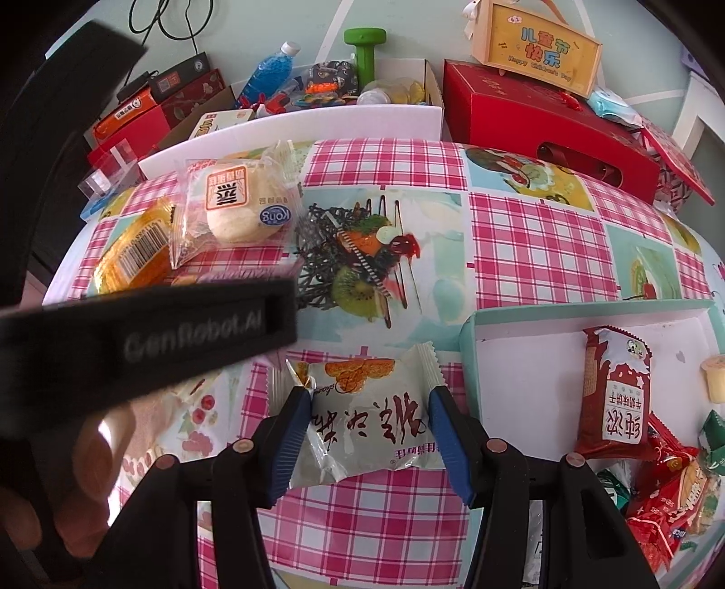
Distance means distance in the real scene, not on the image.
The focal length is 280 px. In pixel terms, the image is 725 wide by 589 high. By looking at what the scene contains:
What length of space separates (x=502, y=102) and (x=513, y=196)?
164 millimetres

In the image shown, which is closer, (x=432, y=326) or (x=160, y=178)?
(x=432, y=326)

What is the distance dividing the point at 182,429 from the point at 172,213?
141mm

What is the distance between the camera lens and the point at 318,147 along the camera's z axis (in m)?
0.213

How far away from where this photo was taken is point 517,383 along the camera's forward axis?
13.1 centimetres

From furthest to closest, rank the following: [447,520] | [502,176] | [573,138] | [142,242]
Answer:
1. [573,138]
2. [502,176]
3. [142,242]
4. [447,520]

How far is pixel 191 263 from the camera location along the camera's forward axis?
0.182 metres

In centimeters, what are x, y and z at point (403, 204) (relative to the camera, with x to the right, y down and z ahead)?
(2.5, -8.0, 18.1)

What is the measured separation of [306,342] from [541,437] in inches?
5.50

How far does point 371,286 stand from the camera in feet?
0.540

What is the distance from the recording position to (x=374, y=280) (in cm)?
16.6

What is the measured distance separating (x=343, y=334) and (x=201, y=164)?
147 millimetres

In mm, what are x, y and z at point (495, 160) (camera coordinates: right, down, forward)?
(110, -137, 192)

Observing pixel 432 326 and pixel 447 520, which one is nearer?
pixel 447 520

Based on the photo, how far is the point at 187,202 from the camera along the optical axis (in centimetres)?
14.2

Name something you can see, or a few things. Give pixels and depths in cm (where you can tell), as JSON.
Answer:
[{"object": "shallow tray", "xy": [471, 330], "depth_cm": 12.5}, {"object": "small jelly cup", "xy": [715, 378]}, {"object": "red biscuit packet", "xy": [616, 389]}, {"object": "white cracker packet", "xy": [369, 421], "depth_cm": 11.1}]

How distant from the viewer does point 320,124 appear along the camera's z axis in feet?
0.746

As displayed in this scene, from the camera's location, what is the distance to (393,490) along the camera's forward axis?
11.7cm
